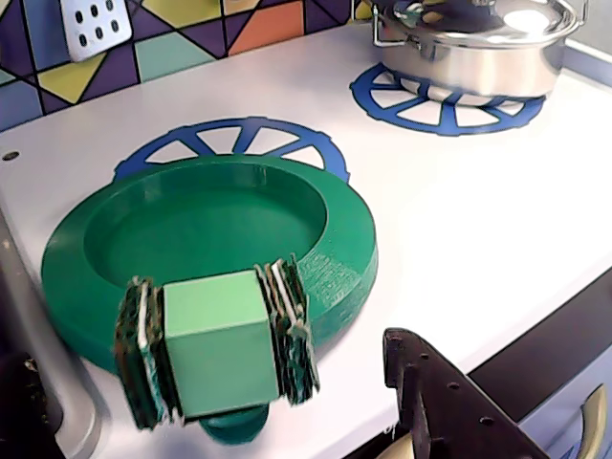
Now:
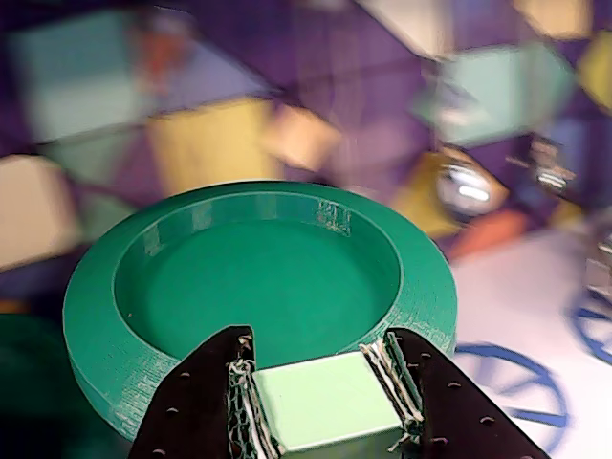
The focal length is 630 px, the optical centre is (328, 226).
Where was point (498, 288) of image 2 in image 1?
[277, 77]
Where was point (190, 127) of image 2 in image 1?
out of view
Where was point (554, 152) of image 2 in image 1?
out of view
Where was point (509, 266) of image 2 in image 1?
[292, 59]
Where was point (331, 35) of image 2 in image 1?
out of view
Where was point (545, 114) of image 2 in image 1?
out of view
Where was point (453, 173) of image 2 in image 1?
out of view
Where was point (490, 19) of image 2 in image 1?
out of view
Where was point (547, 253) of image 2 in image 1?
[335, 48]
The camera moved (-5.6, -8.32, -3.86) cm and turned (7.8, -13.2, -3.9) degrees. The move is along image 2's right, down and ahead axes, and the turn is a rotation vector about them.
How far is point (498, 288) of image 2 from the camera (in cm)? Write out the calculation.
Same point in image 1: (277, 77)
Lens distortion: small
With the camera's turn undone = (277, 77) rotated by (-7.8, 13.2, 3.9) degrees = (430, 166)
Disparity in y = 166 - 288 = -122 px
Pixels from centre = 166 - 226 = -60 px
Depth = (focal length · move down - pixels from centre · move ahead) / disparity = (630 · (-8.32) - (-60) · (-3.86)) / (-122) = (-5241.6 - 231.6) / (-122) = -5473.2 / (-122) = 44.9 cm
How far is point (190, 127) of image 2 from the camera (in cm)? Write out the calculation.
Same point in image 1: out of view, so can't triangulate
Estimated depth ≈ 35.7 cm
